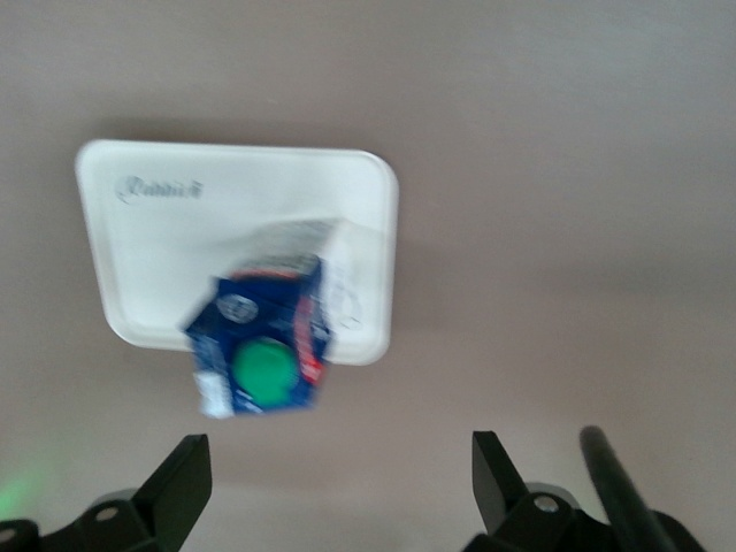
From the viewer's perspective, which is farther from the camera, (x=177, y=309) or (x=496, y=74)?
(x=177, y=309)

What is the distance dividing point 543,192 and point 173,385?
45.3 cm

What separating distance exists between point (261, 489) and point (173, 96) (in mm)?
470

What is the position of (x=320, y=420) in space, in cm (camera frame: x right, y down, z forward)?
(-5.9, 16.6, 51.9)

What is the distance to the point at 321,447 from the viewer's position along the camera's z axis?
0.534m

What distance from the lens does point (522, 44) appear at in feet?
1.181

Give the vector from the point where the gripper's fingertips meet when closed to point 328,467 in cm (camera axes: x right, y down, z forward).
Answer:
(-4.2, 17.4, 38.2)

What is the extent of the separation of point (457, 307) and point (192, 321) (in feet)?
0.875

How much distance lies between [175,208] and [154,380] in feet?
0.702

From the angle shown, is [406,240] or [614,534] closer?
[614,534]

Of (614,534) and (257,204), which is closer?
(614,534)

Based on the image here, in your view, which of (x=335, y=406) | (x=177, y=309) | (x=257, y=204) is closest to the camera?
(x=257, y=204)

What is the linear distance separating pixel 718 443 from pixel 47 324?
0.760 m

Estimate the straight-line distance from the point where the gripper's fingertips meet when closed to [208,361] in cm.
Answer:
12.7

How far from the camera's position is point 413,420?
0.507 meters

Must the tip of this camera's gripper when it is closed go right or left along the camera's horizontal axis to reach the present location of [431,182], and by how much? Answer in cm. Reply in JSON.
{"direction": "right", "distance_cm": 6.6}

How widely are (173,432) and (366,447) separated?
23.9 centimetres

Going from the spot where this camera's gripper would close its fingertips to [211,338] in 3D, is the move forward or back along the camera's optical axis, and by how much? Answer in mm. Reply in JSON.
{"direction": "forward", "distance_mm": 91}

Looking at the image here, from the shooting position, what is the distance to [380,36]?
1.205 ft

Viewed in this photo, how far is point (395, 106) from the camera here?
1.266 feet

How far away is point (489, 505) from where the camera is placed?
0.418 feet

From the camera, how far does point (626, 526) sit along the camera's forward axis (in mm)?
95

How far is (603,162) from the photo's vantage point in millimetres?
388

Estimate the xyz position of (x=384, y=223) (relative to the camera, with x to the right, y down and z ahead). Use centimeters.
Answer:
(1.3, -5.1, 41.9)

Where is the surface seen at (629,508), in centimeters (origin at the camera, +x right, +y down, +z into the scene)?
(5.9, 5.3, 10.1)

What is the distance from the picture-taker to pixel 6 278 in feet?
1.595

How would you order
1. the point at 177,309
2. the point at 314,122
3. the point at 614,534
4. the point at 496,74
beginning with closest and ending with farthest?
the point at 614,534, the point at 496,74, the point at 314,122, the point at 177,309
